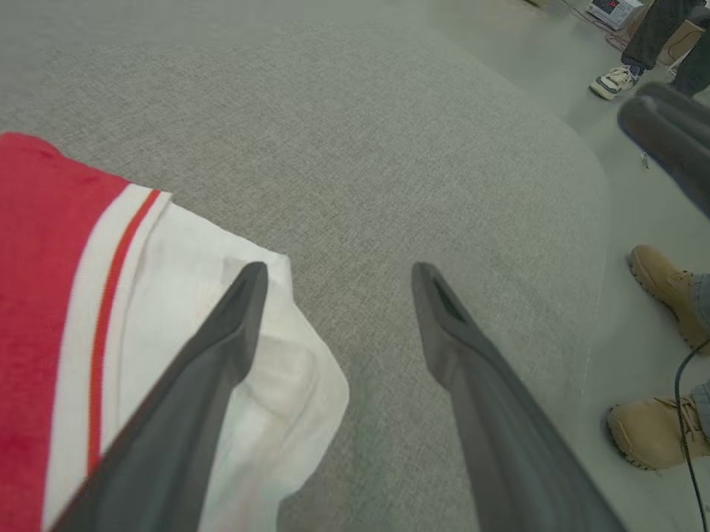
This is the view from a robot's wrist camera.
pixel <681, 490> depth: 64.4 centimeters
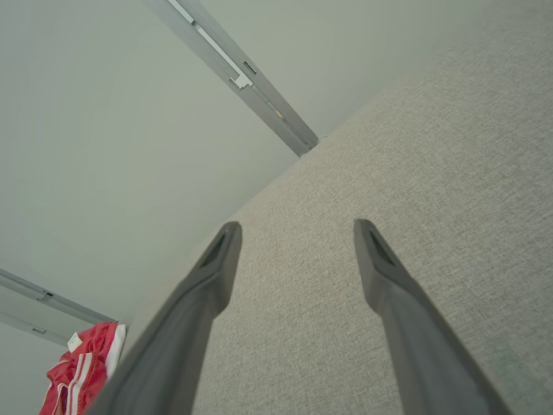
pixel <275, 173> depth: 80.6 centimeters
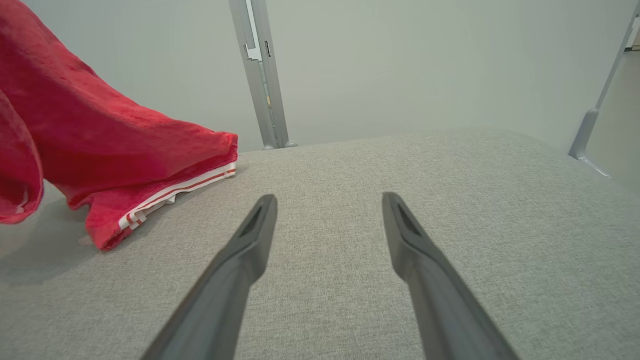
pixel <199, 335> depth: 5.6 centimeters
